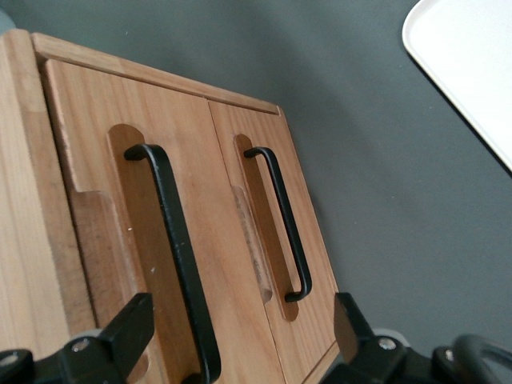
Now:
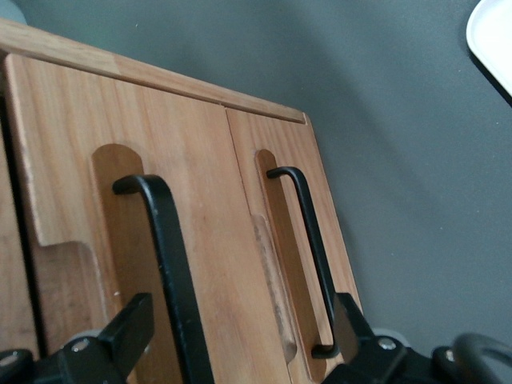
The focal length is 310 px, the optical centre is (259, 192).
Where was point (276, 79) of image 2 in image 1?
[253, 78]
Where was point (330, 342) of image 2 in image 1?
[300, 289]
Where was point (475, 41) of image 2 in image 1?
[410, 42]
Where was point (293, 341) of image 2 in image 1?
[269, 288]
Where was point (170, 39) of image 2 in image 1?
[157, 45]
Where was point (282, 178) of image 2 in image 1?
[257, 157]
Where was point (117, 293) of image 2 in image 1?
[130, 228]
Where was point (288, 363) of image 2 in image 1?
[265, 303]
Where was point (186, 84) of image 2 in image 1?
[175, 81]
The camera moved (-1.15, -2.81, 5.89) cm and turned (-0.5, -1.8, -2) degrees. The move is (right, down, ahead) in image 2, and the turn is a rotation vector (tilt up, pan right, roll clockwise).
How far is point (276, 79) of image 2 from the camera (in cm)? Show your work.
Same point in image 1: (253, 78)
Lens distortion: small
With the camera's turn undone = (253, 78) rotated by (0.5, 1.8, 2) degrees = (267, 75)
Parallax in x = 267 − 276 = -9 px, too small to triangulate
Estimated depth ≈ 42.2 cm
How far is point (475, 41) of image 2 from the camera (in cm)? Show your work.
Same point in image 1: (410, 42)
Lens distortion: small
With the camera's turn undone = (410, 42) rotated by (0.5, 1.8, 2) degrees = (428, 42)
Parallax in x = 428 − 475 = -47 px
Pixels from centre = 428 − 259 = 169 px
Depth = (focal length × move right − pixels from centre × move ahead) ÷ parallax = (310 × (-1.15) − 169 × 5.89) ÷ (-47) = (-356.5 − 995.41) ÷ (-47) = -1351.91 ÷ (-47) = 28.8 cm
